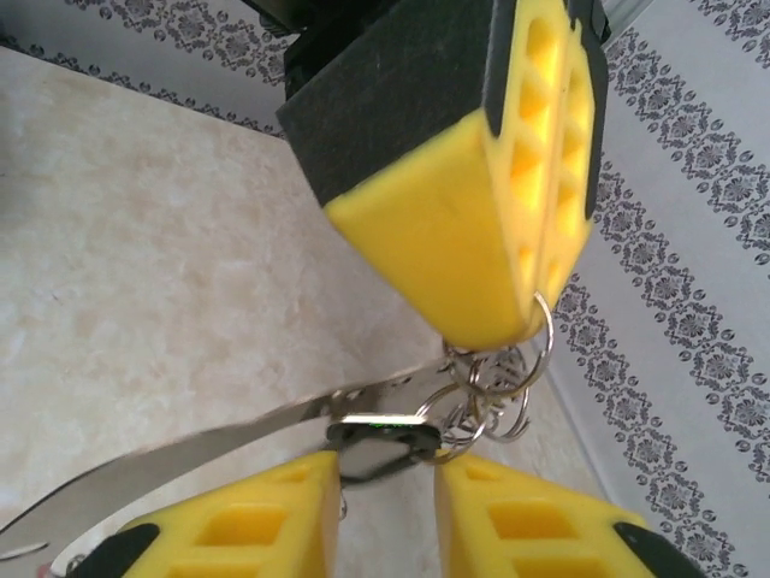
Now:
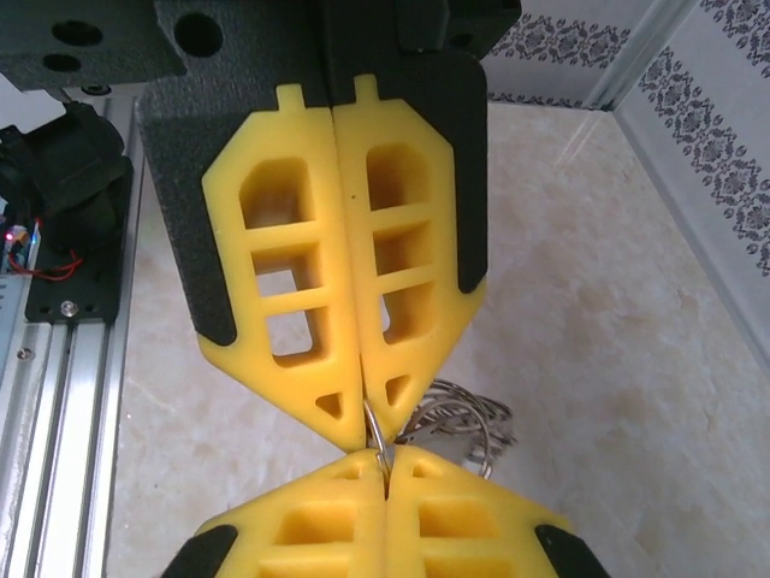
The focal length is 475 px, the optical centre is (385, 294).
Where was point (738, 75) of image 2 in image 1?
hidden
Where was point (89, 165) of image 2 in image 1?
moved
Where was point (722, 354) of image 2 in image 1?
[544, 415]
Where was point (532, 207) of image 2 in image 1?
hidden
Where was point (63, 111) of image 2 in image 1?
out of view
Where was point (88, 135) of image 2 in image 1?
moved
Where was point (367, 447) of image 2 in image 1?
moved
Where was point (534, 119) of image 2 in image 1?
hidden
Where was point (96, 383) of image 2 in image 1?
out of view
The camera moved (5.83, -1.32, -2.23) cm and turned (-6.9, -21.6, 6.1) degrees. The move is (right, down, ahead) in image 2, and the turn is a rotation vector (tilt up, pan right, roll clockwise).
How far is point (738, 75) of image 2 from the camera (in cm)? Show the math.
Match in image 1: hidden, so can't triangulate
Depth ≈ 63.1 cm
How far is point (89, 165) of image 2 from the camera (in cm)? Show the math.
Match in image 1: it moved, so can't triangulate
Depth ≈ 36.8 cm
